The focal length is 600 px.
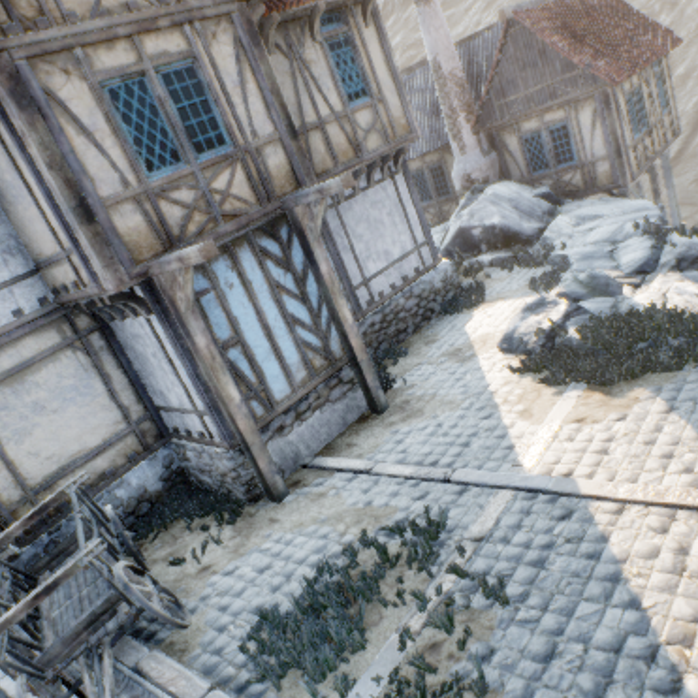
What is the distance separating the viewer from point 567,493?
6.96 metres

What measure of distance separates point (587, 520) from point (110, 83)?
26.5 feet

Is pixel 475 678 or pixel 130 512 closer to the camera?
pixel 475 678

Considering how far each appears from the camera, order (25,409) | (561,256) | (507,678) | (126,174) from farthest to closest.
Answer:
1. (561,256)
2. (25,409)
3. (126,174)
4. (507,678)

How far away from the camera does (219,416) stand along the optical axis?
927cm

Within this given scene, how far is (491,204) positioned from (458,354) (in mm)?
7453

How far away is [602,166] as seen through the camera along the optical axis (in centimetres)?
1937

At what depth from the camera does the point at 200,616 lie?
751 centimetres

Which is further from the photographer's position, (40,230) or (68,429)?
(68,429)

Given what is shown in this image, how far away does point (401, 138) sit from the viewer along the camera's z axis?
13.6 meters

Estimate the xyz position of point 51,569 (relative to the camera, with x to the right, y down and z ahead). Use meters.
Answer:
(-4.32, 3.20, 8.49)

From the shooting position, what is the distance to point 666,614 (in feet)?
16.8

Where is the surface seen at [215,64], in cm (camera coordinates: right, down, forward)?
(-200, -422, 921)

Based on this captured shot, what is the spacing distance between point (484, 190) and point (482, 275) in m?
4.14

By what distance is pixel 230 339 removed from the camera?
373 inches

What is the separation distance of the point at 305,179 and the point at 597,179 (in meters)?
12.9

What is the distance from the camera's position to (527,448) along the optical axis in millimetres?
8161

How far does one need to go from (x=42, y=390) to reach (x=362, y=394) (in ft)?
17.9

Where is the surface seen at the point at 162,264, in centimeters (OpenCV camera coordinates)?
(-248, -111, 803)

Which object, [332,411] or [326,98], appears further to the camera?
[326,98]

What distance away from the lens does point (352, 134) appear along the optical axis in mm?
12668

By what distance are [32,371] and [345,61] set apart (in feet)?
27.9

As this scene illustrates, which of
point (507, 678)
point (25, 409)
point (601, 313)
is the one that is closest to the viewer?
point (507, 678)
